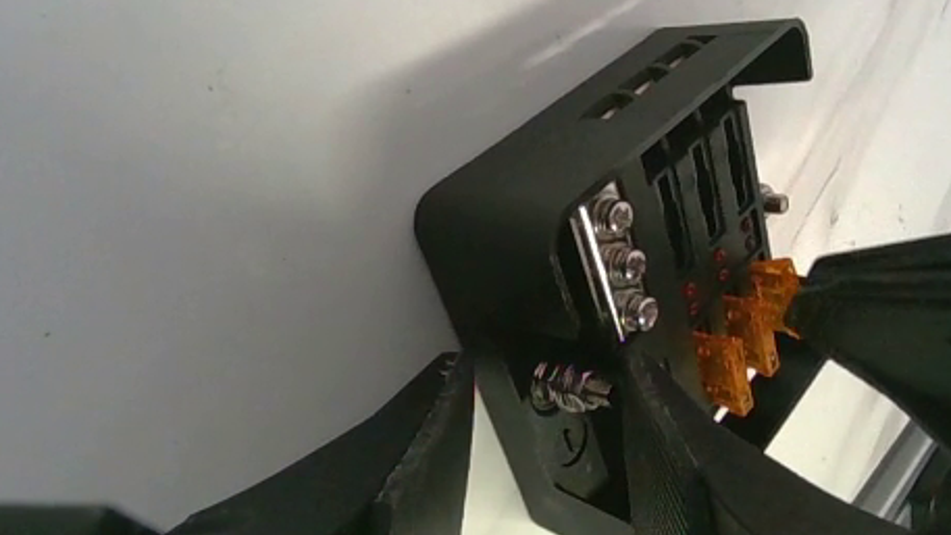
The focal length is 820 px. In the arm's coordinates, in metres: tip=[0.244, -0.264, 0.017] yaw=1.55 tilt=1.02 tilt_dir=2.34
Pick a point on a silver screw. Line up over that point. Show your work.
Silver screw: pixel (637, 311)
Going straight down, the gripper lands at: (512, 361)
Gap right in the image ≈ 0.012 m
Gap up in the image ≈ 0.011 m
Image right, in the arm's axes = (cos(yaw), sin(yaw)) = (cos(1.55), sin(1.55)) = (0.021, 1.000)
Image up, in the arm's axes = (-sin(yaw), cos(yaw)) = (-1.000, 0.021)
Move = gap right × image right + gap up × image up = 0.012 × (0.021, 1.000) + 0.011 × (-1.000, 0.021) = (-0.011, 0.012) m
New position = tip + move = (0.244, -0.264) + (-0.011, 0.012) = (0.233, -0.252) m
Distance to move = √((-0.011)² + 0.012²) = 0.016 m
Already lined up (within 0.02 m)? 0.016 < 0.02, so yes
